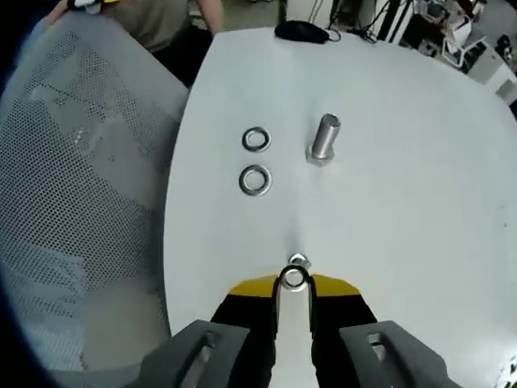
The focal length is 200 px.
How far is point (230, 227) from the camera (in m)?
0.203
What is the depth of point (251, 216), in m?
0.208
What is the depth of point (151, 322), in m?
0.170
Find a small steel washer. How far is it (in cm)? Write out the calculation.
Location: (259, 148)
Opposite edges: (242, 139), (270, 139)
Size in pixels = 270 − 242 = 28 px
Physical size ≈ 3.5 cm
Depth = focal length × physical size ÷ size in pixels = 200 × 3.5 ÷ 28 = 25.0 cm
